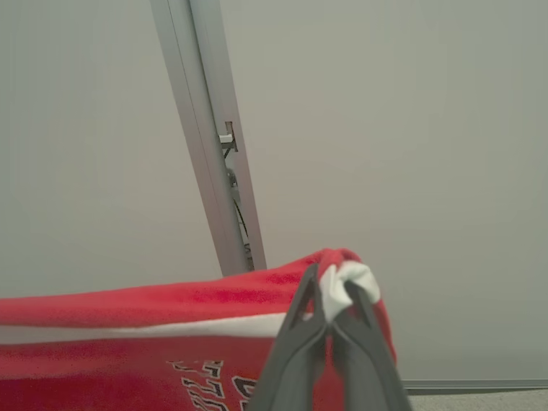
1. Checking: how far is the point at [47, 54] from the grey upright post at [209, 153]?
(1) 20.6 centimetres (2) 31.0 centimetres
1
2. What distance separates the point at [14, 143] from the point at [535, 342]?
(1) 118.4 centimetres (2) 77.4 centimetres (3) 181.1 centimetres
2
3. Could you estimate how far the grey upright post at [209, 153] is from the camera?
(1) 24.6 centimetres (2) 46.3 centimetres
2
4. Which object has the greater depth, the point at [535, 342] or the point at [14, 215]?
(1) the point at [535, 342] (2) the point at [14, 215]
2
5. What is the distance between the camera and the point at [161, 159]?
(1) 47.5 centimetres (2) 98.6 centimetres (3) 11.0 centimetres (4) 22.8 centimetres
1
